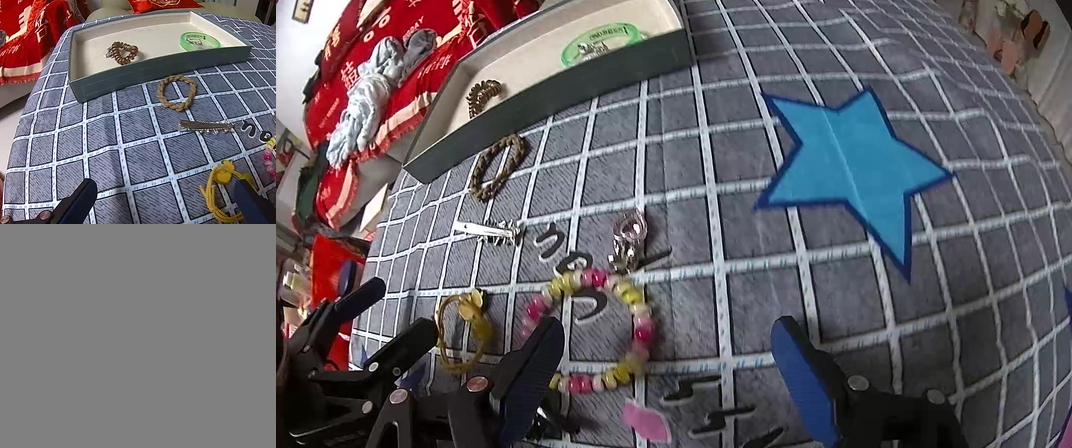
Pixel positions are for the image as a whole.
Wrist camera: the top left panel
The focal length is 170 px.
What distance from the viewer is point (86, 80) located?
18.4cm

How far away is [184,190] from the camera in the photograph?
0.123 metres

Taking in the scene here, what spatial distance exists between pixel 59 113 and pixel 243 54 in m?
0.298

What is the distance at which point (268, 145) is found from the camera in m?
0.135

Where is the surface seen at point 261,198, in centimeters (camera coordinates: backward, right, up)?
(-6.2, 6.6, -4.6)

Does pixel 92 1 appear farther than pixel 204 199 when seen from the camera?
Yes

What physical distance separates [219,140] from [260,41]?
354 mm

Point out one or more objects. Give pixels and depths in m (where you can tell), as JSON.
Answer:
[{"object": "green bangle", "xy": [199, 41]}, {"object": "braided brown hair tie", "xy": [177, 92]}, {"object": "red-covered sofa", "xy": [9, 37]}, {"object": "brown spiral hair tie", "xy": [122, 51]}, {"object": "grey box tray", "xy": [160, 71], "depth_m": 0.212}, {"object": "silver hair clip", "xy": [206, 127], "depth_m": 0.157}]

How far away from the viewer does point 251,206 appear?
62 millimetres

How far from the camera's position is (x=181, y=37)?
270mm

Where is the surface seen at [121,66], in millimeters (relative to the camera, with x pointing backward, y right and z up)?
(-188, -20, 52)

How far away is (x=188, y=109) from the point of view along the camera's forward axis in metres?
0.181

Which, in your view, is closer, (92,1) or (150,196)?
(150,196)

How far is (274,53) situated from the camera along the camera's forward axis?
0.278 meters

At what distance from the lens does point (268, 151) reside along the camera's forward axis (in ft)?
0.421

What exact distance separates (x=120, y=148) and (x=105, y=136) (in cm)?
2.2

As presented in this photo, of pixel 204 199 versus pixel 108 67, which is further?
pixel 108 67

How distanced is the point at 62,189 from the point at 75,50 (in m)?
0.243
